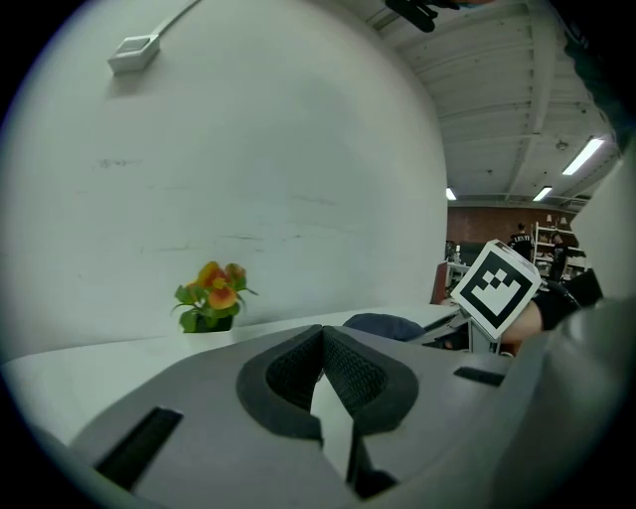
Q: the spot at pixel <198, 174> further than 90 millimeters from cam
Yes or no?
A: Yes
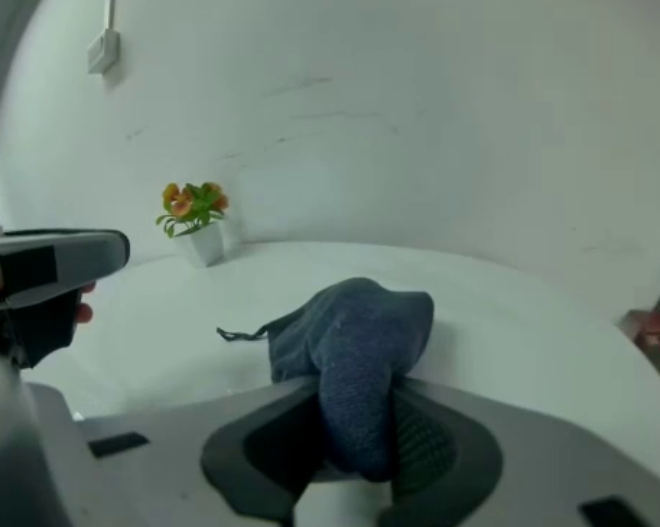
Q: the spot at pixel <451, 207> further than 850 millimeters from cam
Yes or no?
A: No
